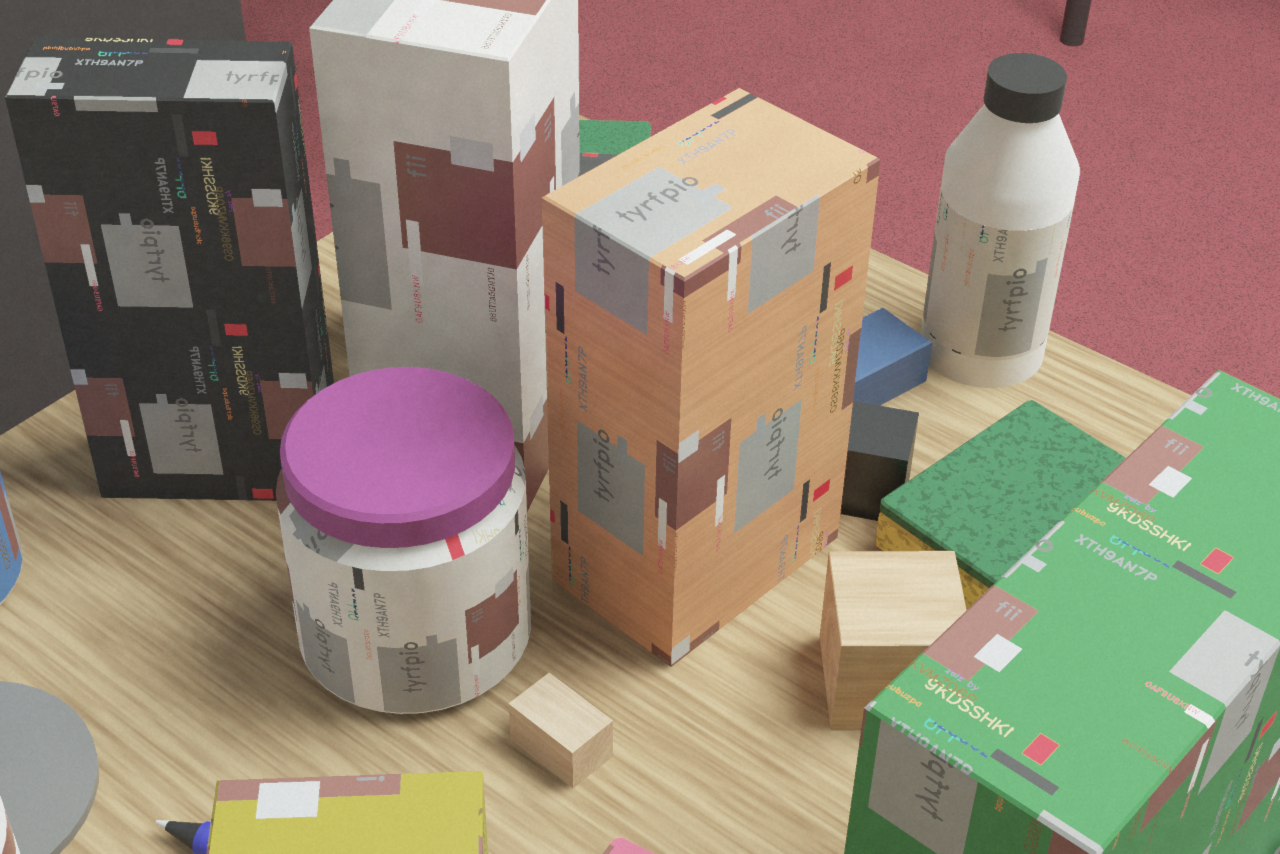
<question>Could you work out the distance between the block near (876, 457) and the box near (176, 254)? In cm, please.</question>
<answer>Approx. 26.5 centimeters</answer>
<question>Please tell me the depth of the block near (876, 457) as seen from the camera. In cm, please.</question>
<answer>Approx. 71.3 centimeters</answer>
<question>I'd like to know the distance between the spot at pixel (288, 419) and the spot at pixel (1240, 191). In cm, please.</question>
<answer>Approx. 150.8 centimeters</answer>
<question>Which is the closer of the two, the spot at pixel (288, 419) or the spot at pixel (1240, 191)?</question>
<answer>The spot at pixel (288, 419)</answer>
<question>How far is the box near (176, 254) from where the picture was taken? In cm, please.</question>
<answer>Approx. 66.0 centimeters</answer>
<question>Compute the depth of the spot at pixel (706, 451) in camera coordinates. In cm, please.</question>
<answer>Approx. 62.1 centimeters</answer>
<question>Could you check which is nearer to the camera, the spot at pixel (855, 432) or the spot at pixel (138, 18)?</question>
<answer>The spot at pixel (855, 432)</answer>
